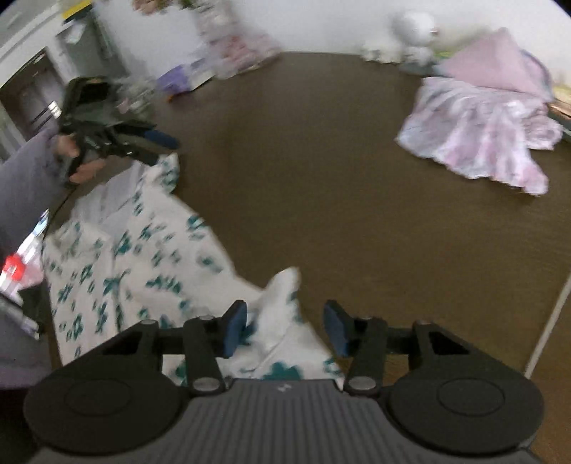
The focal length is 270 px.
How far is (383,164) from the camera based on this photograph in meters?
0.25

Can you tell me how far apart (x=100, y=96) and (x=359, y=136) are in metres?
0.38

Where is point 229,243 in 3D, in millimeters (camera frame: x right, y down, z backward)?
(-54, -2, -232)

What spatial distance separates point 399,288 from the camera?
0.565 feet

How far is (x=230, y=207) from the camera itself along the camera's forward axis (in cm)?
26.0

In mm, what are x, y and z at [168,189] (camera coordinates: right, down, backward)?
(-152, -70, -304)

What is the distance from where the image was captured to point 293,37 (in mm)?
565

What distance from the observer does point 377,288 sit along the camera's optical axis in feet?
0.58

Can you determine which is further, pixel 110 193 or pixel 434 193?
pixel 110 193

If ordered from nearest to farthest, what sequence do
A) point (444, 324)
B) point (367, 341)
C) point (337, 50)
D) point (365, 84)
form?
point (367, 341), point (444, 324), point (365, 84), point (337, 50)

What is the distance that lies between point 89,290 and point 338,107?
403 mm

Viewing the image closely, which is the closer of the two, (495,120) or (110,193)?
(495,120)

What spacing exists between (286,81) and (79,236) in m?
0.46

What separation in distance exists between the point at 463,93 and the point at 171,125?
1.637 feet

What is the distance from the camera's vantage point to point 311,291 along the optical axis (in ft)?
0.62

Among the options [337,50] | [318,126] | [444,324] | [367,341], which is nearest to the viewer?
[367,341]

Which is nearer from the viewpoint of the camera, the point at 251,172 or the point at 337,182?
the point at 337,182

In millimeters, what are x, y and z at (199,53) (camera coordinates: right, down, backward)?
(-240, -510, -544)

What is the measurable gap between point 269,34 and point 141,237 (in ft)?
2.27

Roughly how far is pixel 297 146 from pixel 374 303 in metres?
0.20

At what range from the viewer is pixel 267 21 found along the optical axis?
22.12 inches

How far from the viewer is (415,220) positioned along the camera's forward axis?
20.1cm

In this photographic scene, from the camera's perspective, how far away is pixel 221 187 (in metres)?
0.28
